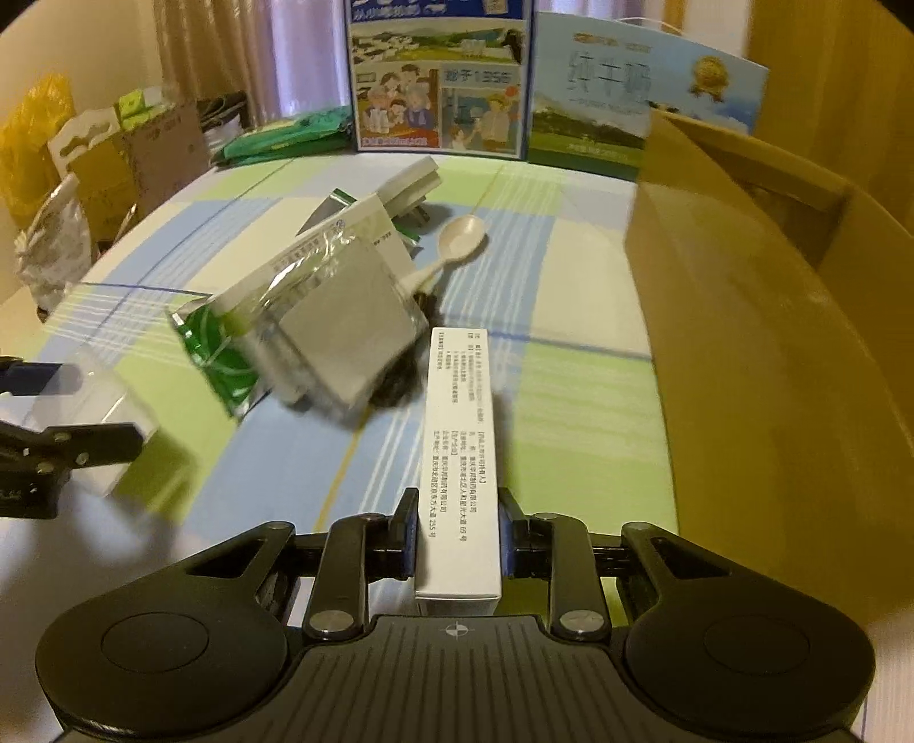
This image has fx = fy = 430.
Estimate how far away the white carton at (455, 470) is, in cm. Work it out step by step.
True span ≈ 2.3 cm
Edges: (420, 470), (497, 470)
Span in the image = 497 - 420 = 77 px
Distance = focal length * true span / span in the image = 430 * 2.3 / 77 = 12.8 cm
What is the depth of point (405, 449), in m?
0.210
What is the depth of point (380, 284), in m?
0.203
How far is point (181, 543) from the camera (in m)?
0.169
